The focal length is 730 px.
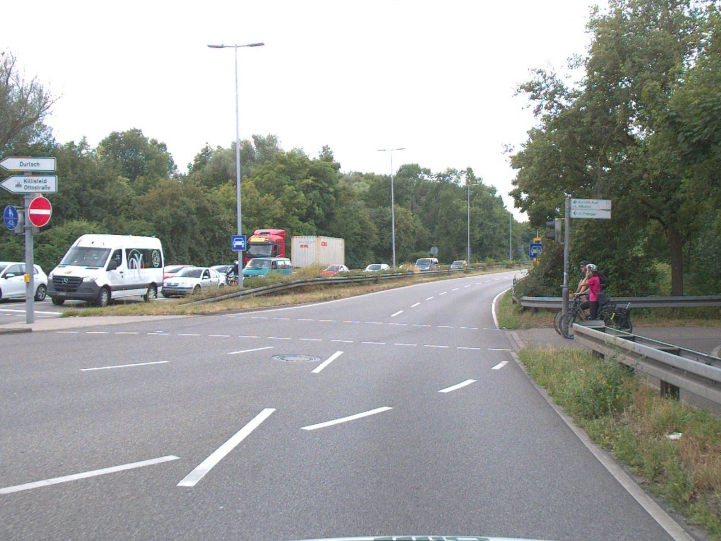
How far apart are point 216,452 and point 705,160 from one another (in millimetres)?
11525

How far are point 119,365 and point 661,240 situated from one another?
61.2ft

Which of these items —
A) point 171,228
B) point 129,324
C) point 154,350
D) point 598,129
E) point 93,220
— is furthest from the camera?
point 171,228

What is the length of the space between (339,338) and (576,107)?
10856mm

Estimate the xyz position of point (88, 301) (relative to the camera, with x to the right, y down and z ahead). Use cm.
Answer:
(-990, 109, 2702)

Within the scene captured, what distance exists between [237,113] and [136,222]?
29.9m

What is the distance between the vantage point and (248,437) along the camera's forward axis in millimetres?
6731

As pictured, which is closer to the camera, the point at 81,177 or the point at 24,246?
the point at 24,246

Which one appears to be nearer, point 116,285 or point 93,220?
point 116,285

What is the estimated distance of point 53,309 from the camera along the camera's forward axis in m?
26.0

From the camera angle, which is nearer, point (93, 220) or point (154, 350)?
point (154, 350)

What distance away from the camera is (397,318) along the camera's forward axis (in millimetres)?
23296

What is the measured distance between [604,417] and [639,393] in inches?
64.5

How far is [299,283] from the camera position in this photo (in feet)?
119

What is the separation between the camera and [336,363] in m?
12.4

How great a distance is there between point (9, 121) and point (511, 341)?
48.4 metres

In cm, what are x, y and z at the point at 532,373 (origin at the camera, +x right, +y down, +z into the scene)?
(279, 160, 1171)

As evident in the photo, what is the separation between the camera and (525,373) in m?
11.7

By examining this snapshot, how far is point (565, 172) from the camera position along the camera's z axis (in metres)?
22.7

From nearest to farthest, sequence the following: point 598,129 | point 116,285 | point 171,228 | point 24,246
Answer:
1. point 598,129
2. point 116,285
3. point 24,246
4. point 171,228

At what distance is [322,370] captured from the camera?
11.3 metres

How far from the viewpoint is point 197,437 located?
671cm

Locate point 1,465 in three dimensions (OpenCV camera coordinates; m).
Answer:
(-2.73, 1.41, 5.66)
